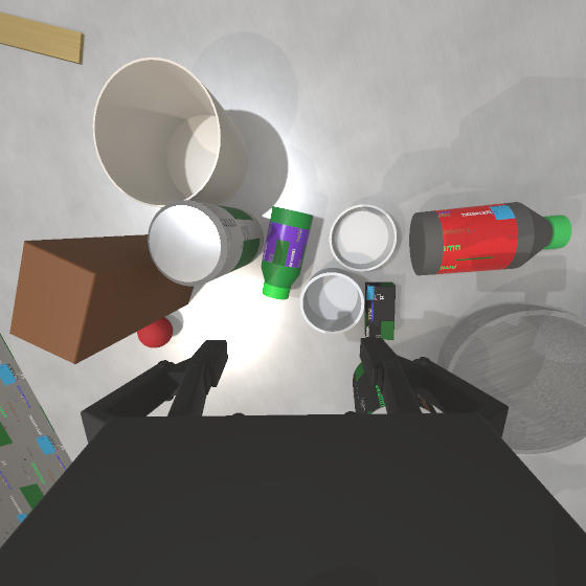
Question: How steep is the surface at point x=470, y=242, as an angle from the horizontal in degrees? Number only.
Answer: 1

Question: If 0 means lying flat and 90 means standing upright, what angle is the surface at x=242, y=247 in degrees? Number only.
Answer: 90

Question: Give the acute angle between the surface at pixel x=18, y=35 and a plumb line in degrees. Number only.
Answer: 90

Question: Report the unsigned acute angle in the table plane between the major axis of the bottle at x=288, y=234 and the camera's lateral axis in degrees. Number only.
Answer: 77

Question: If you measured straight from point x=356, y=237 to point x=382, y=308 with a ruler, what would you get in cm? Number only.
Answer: 8.1

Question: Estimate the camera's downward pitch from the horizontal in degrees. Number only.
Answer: 75

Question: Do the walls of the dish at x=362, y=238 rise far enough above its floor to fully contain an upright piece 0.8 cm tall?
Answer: Yes.

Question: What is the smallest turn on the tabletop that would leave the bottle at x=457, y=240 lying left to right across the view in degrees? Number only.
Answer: 6

